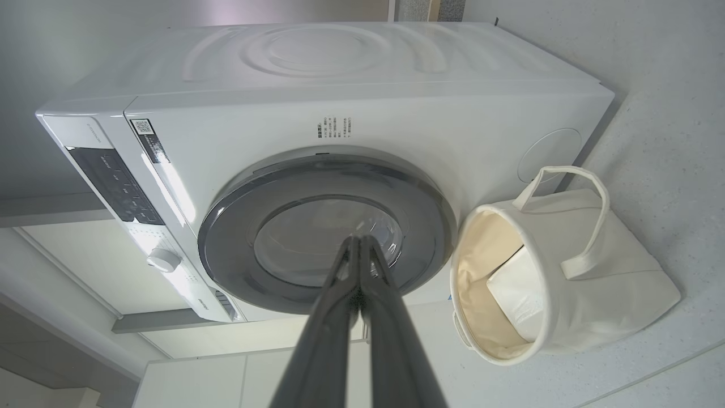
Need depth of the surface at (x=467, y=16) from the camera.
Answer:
About 85.2 cm
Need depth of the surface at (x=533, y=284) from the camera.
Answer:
About 54.3 cm
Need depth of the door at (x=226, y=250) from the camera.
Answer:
About 49.3 cm
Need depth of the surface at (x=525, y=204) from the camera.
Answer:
About 42.0 cm
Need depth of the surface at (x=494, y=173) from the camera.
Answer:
About 48.8 cm
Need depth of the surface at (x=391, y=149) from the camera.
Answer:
About 42.6 cm
